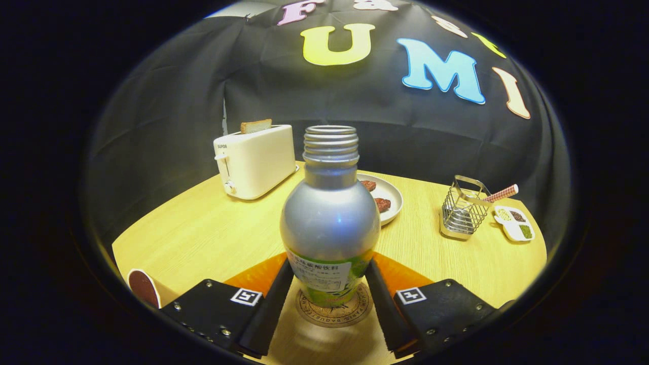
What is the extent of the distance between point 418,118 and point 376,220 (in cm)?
52.4

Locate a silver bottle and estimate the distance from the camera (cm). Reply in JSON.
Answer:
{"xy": [329, 223], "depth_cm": 7.7}

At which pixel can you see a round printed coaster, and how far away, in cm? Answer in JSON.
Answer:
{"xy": [355, 309], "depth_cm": 12.6}

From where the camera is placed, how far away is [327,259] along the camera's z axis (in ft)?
0.264

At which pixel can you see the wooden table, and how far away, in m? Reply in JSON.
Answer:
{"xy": [203, 238], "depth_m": 0.230}

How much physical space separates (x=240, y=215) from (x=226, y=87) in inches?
36.81

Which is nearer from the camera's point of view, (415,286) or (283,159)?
(415,286)

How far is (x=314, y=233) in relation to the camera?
77mm

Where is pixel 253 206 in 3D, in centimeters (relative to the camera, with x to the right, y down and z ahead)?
(-16.4, 4.3, 33.5)

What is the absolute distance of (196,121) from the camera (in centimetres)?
58.9

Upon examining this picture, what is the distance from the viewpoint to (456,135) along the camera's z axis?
403 mm

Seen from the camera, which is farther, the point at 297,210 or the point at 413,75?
the point at 413,75

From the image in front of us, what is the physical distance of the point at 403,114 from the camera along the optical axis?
45.5cm

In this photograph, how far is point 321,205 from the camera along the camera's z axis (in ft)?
0.262

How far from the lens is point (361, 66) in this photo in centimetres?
42.0

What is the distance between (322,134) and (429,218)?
0.307 meters

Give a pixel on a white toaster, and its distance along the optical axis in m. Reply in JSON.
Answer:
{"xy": [255, 162], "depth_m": 0.318}

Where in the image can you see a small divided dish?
[514,223]

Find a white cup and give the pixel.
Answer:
(143,287)

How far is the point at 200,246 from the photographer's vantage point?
21.1 cm

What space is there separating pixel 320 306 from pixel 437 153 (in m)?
0.573

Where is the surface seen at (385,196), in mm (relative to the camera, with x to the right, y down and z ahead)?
(123, 18, 347)

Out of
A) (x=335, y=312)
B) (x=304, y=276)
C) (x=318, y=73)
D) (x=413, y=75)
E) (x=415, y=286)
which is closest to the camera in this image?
(x=415, y=286)
